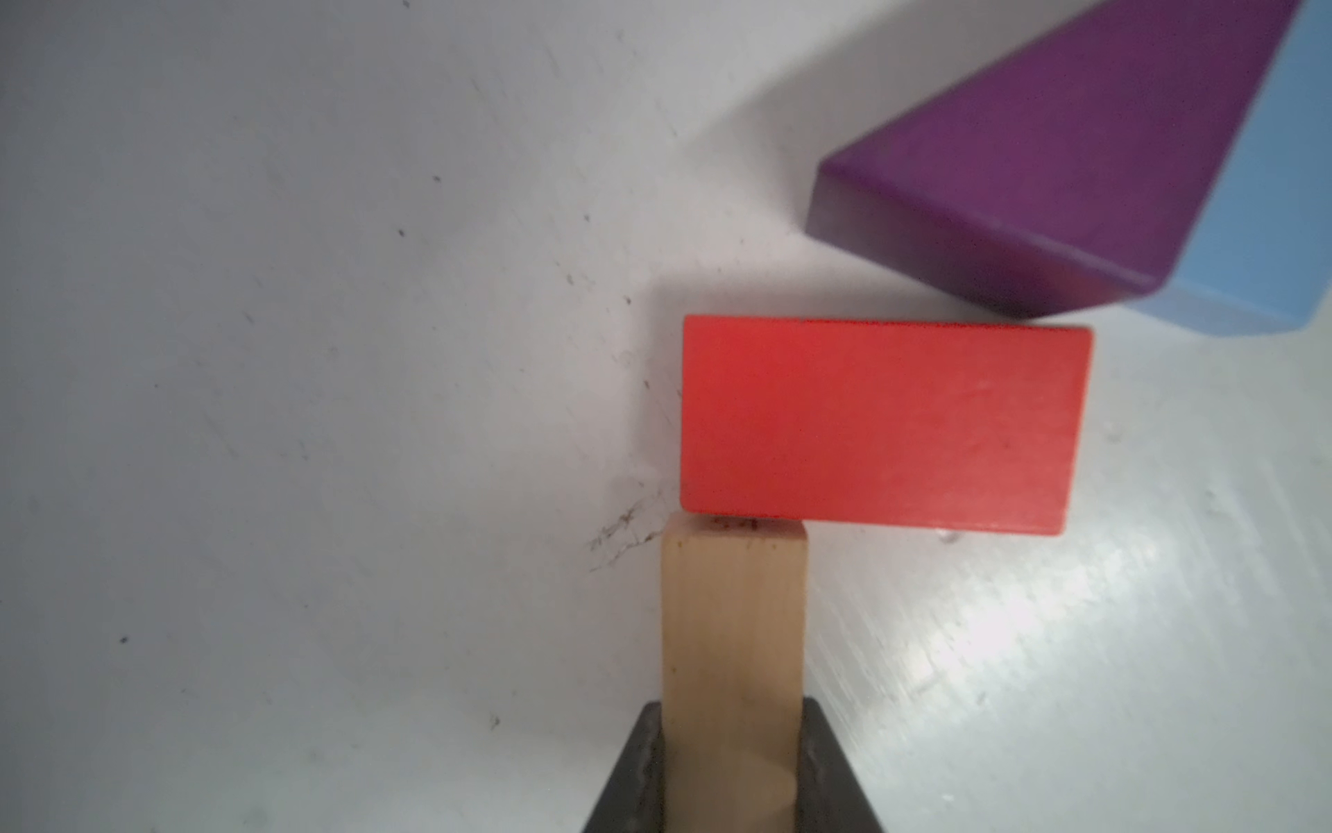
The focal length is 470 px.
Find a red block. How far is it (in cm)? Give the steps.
Position in the image: (913, 423)
Edges: (683, 417), (1078, 431)
Size in pixels = sqrt((1078 - 683)**2 + (431 - 417)**2) = 395 px
Physical size ~ 5.5 cm
Distance = focal length * physical size / size in pixels = 470 * 5.5 / 395 = 6.5 cm
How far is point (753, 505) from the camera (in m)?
0.071
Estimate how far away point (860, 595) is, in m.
0.087
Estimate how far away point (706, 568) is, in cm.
7.5
